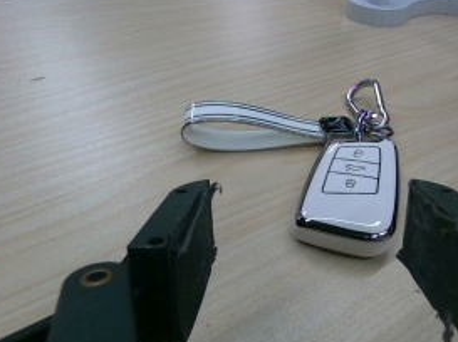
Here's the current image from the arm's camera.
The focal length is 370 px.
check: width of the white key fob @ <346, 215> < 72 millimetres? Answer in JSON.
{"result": true}

